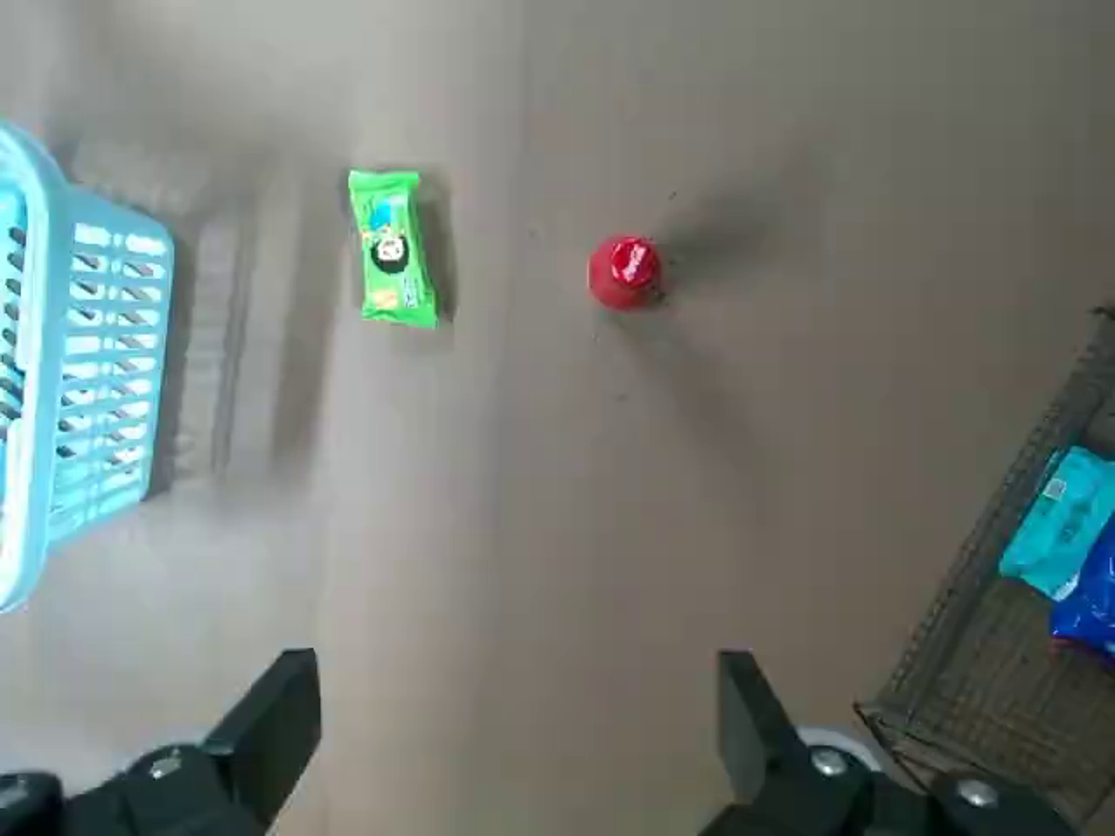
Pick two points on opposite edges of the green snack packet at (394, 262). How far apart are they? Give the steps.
Real size ≈ 11.7 cm
Opposite edges: (384, 173), (401, 323)
Size in the image = √((401 - 384)² + (323 - 173)²) = 151 px
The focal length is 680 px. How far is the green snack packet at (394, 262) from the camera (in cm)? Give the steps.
Depth = focal length · real size / size in the image = 680 · 11.7 / 151 = 52.7 cm
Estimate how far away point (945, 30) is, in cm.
52.5
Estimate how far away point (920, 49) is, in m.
0.53
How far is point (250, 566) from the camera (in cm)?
60.3
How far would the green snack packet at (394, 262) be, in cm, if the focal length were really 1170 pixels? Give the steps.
Depth = focal length · real size / size in the image = 1170 · 11.7 / 151 = 90.7 cm
